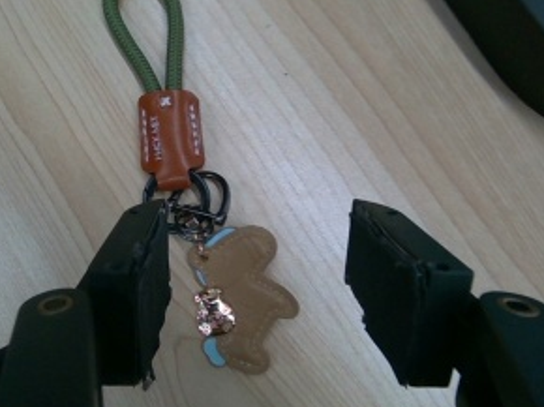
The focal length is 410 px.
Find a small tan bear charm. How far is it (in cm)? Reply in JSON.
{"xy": [231, 259], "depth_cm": 16.4}
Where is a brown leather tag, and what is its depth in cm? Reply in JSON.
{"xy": [171, 135], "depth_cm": 16.2}
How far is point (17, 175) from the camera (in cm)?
17.3
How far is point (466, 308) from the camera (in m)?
0.070
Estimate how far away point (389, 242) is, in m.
0.081
